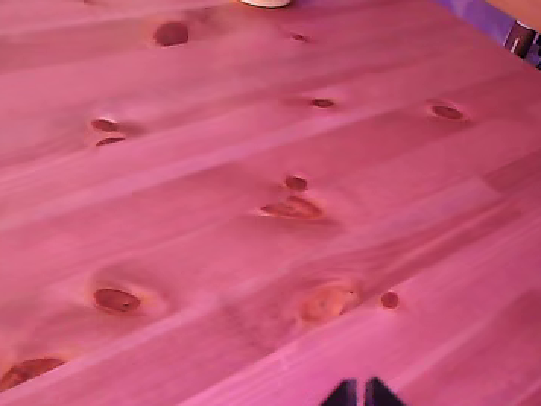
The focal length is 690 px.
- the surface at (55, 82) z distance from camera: 18.9 in
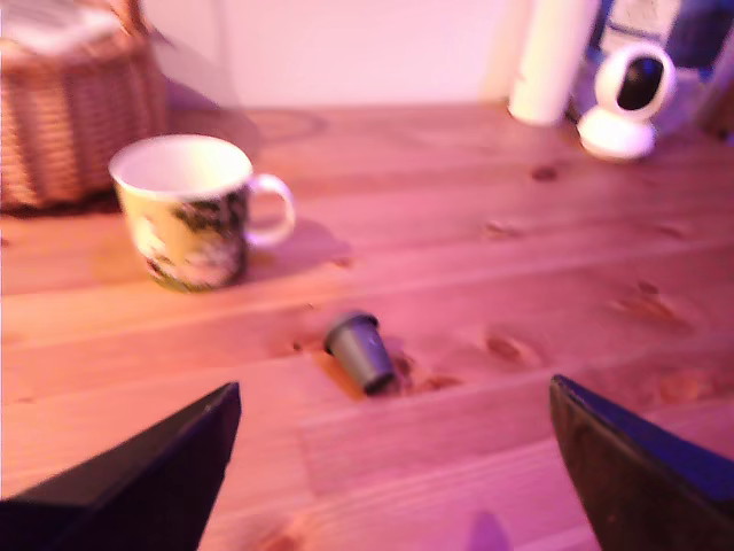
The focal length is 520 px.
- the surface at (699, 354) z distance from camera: 13.7 in
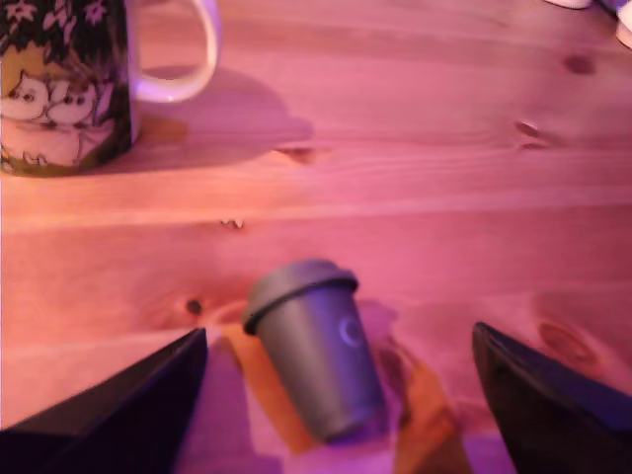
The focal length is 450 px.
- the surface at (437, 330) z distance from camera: 6.1 in
